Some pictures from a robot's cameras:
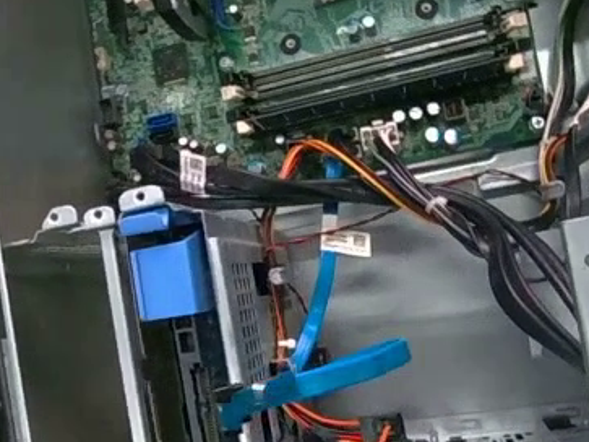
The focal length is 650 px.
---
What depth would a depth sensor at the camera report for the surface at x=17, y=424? 0.226 m
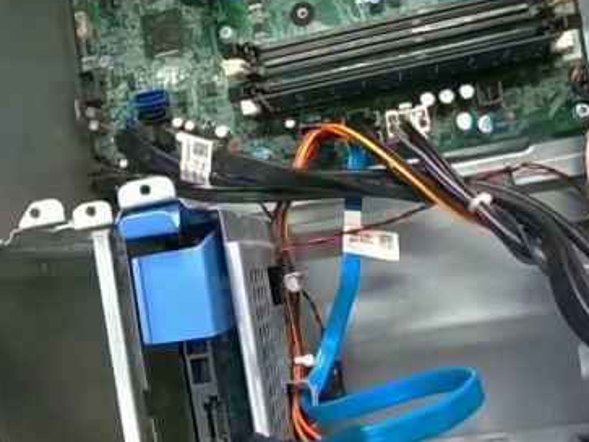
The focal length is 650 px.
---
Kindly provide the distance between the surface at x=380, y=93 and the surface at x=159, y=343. 0.176 m
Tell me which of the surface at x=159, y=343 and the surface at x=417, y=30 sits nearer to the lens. the surface at x=159, y=343
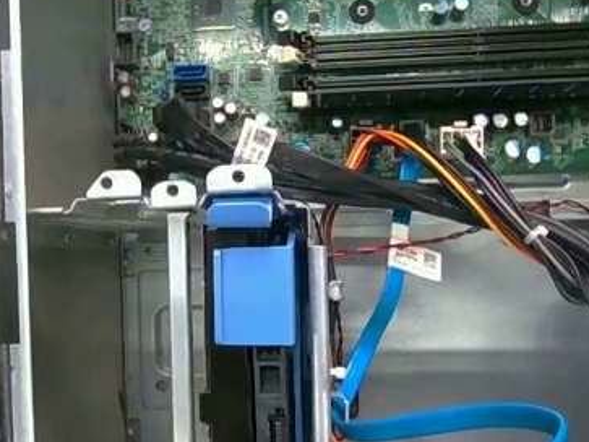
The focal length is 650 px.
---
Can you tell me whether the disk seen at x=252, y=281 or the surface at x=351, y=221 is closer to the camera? the disk seen at x=252, y=281
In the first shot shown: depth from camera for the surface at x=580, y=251 0.199 m
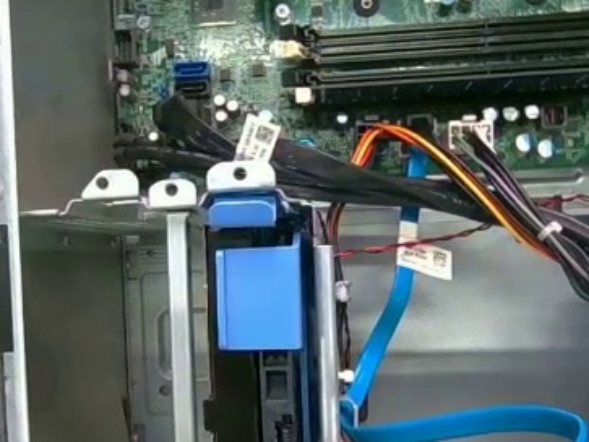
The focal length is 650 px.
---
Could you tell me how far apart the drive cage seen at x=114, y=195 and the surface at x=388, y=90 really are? 0.160 m
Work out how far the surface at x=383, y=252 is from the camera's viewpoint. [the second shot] 0.276 m
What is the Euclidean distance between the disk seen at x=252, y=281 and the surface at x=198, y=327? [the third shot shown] 0.022 m
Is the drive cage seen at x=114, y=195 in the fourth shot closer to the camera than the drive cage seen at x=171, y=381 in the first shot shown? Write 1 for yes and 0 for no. 1
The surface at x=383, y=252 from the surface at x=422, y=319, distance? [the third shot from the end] 0.072 m
